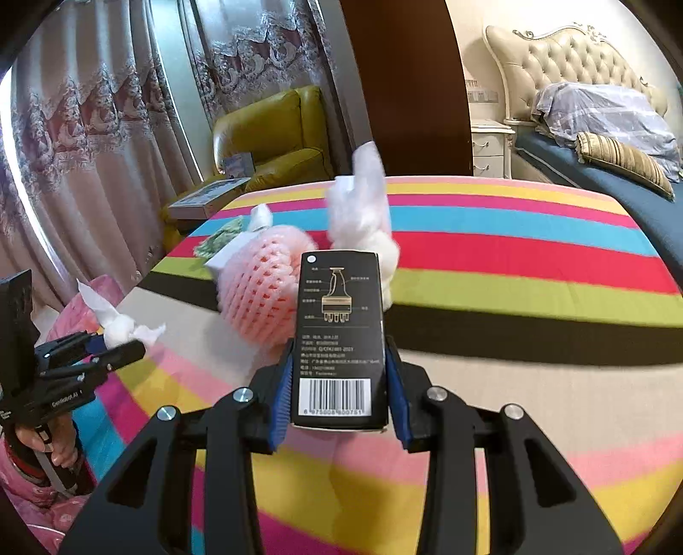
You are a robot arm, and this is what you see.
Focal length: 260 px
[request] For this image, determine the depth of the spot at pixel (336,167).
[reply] 1.68 m
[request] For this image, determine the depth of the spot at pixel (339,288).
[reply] 0.12 m
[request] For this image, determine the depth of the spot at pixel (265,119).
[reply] 1.32 m
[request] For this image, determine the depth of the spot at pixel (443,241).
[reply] 0.25 m
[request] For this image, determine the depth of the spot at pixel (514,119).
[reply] 1.22 m
